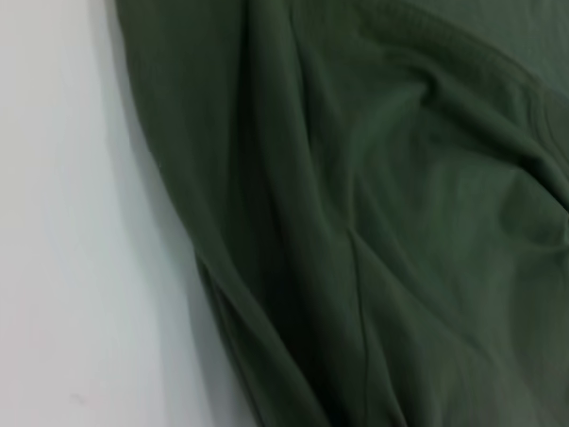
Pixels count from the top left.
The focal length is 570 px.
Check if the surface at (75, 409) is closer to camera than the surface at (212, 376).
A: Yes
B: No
A
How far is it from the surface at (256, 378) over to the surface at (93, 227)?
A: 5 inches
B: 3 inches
B
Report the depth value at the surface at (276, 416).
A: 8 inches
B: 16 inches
A
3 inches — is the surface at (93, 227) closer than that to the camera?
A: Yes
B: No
B
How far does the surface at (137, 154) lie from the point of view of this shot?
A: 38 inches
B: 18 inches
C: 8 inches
C
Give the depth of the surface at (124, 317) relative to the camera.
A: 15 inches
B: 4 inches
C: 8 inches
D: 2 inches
C
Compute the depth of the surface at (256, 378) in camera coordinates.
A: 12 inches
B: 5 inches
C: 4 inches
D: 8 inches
D
